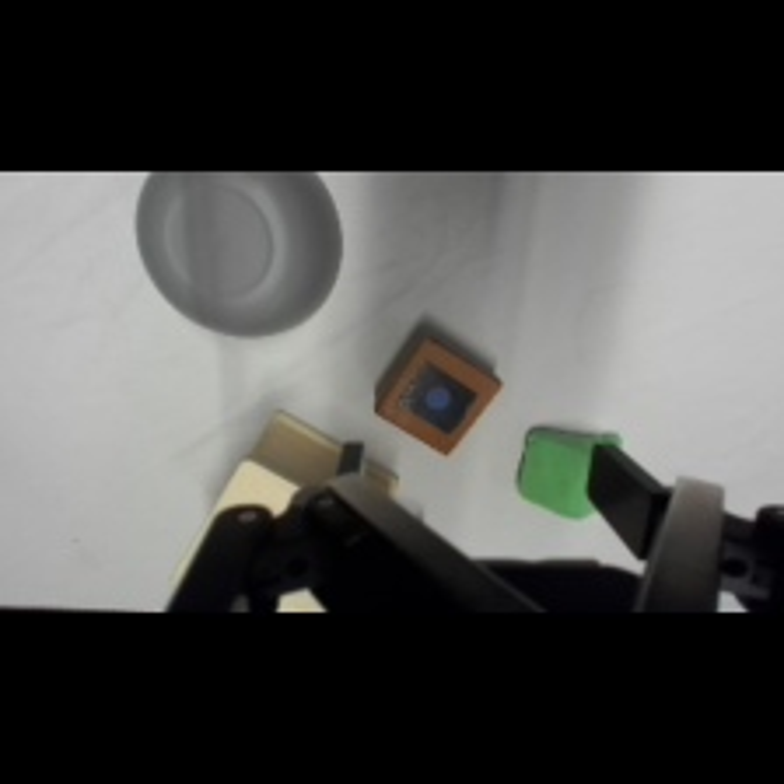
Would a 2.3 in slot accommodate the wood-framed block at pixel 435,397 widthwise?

Nope.

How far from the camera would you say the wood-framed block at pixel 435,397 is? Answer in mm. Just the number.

398

